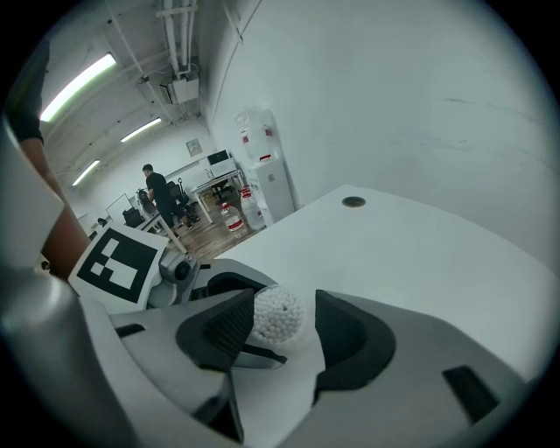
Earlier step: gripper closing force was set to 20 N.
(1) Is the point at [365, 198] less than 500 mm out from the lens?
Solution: Yes
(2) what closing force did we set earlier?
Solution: The closing force was set to 20 N.
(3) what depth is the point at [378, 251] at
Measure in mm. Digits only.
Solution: 213
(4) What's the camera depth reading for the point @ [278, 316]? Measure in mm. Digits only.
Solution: 106
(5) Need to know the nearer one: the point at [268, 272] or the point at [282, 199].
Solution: point at [268, 272]
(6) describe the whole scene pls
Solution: A gripper with black ribbed fingertips is at a white bumpy ball over a white table. Behind it is a room with a water dispenser, large bottles on the floor, desks and a person in dark clothes. Long ceiling lights run overhead, and part of someone's arm shows at the left edge.
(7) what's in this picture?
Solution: A wide-angle view of a gripper with a white textured ball at its fingertips, above a white table in an indoor workspace.
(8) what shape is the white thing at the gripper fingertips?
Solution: Round, like a ball
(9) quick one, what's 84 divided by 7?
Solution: 84 divided by 7 is 12.
